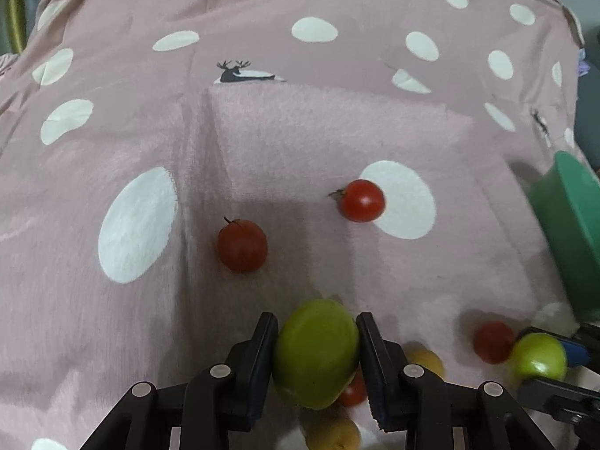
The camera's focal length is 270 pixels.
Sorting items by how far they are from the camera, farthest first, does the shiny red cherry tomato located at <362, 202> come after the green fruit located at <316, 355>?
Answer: no
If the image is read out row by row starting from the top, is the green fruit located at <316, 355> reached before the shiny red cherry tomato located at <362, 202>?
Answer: no
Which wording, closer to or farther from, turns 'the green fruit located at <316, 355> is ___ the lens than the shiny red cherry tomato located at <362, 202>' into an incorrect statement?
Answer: farther from
